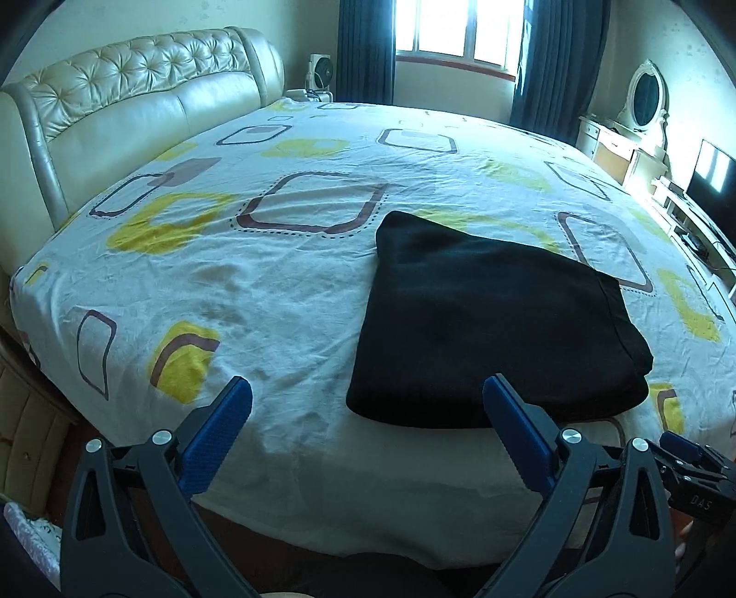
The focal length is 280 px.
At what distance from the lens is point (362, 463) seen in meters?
0.17

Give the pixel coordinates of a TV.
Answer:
(712, 175)

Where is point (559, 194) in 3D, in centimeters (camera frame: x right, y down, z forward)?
(46.1, -24.8, 53.4)

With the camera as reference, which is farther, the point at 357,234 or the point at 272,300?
the point at 357,234

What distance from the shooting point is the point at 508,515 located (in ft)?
0.47

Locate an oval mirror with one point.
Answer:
(644, 96)

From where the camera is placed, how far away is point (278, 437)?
0.18 m

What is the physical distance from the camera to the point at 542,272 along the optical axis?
24.6 cm

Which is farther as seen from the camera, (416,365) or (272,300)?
(272,300)

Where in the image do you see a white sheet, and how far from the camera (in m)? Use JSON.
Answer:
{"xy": [258, 285], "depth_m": 0.281}

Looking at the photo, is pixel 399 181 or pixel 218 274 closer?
pixel 218 274

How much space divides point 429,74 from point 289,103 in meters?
1.80

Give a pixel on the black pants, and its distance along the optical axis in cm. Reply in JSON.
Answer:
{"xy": [492, 322], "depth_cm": 20.3}

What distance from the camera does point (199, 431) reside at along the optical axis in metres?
0.07

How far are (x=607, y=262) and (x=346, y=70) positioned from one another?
278.2 centimetres

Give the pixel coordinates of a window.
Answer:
[460,27]

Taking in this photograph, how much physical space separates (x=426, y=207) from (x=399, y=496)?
381 mm

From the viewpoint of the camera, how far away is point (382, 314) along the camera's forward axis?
0.677 feet

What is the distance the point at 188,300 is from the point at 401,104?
292.7 cm

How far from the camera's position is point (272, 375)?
8.33 inches

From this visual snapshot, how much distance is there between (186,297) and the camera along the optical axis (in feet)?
0.88

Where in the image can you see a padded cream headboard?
(115, 101)

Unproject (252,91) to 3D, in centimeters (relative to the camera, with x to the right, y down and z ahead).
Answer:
(-56.9, -103.3, 105.7)
